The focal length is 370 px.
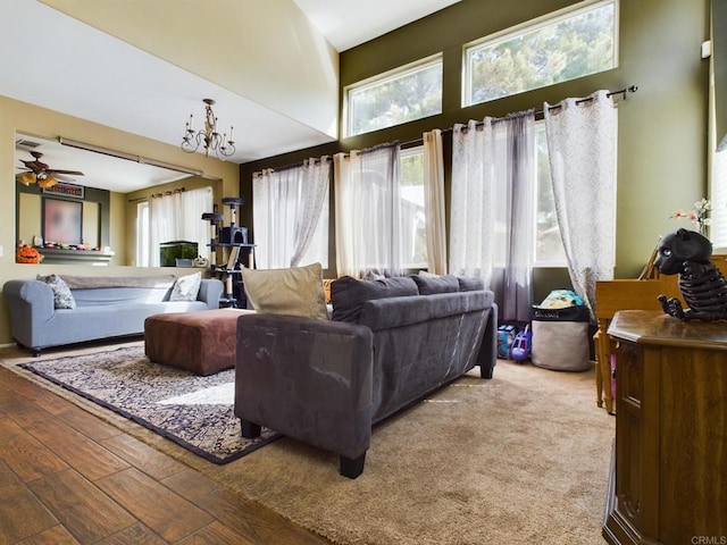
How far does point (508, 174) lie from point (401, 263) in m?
1.62

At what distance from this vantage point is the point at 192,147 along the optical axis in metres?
5.41

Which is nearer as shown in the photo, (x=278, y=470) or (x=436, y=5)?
(x=278, y=470)

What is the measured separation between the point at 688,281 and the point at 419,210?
3555mm

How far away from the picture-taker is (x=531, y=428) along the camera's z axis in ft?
6.64

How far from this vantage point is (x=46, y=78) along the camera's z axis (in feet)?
11.8

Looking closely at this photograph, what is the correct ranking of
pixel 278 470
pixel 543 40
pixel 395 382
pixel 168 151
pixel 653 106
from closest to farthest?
pixel 278 470 → pixel 395 382 → pixel 653 106 → pixel 543 40 → pixel 168 151

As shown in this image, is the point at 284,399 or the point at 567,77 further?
the point at 567,77

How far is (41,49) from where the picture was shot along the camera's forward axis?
3.16m

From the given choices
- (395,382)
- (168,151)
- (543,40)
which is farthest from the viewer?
(168,151)

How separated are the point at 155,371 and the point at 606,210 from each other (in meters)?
4.17

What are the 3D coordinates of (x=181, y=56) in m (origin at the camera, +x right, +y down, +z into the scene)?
(-1.70, -2.02, 3.46)

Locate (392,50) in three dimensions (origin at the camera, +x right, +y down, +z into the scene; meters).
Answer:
(0.39, -2.97, 4.96)

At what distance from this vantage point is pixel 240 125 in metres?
4.88

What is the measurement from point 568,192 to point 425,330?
2.43 meters

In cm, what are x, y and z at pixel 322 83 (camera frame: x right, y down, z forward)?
(-57, -261, 512)

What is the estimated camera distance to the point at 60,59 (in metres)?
3.30

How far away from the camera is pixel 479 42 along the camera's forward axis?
4.29m

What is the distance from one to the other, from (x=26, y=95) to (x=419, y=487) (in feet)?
17.4

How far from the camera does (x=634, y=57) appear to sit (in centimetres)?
338

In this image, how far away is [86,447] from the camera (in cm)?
175

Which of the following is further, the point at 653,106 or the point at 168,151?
the point at 168,151

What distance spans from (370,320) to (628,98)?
3.47 m
